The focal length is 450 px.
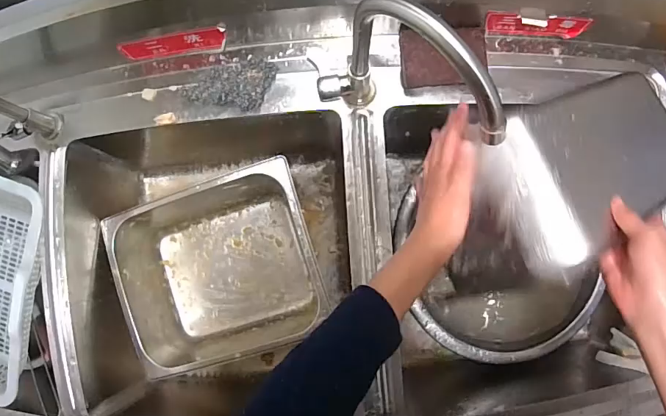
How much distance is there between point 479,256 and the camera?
43.0 cm

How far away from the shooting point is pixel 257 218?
0.801 metres

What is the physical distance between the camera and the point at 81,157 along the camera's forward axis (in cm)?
60.2

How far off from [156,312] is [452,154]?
0.575 meters

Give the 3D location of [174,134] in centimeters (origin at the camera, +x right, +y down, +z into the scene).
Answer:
(-29.6, -13.5, 79.5)

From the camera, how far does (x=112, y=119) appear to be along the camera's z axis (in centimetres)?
56.5

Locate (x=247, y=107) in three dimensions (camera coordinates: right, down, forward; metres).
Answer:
(-0.108, -0.124, 0.548)

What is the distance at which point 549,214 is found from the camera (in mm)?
361

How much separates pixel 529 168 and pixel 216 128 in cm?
59.4

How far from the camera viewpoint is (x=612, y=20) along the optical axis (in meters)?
0.535

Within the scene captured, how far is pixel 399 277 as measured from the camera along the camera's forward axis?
1.209ft

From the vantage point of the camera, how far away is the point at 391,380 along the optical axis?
519mm

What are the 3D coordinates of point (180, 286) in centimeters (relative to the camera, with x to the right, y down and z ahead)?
(-28.7, 14.4, 80.2)

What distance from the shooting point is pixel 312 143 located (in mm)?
801
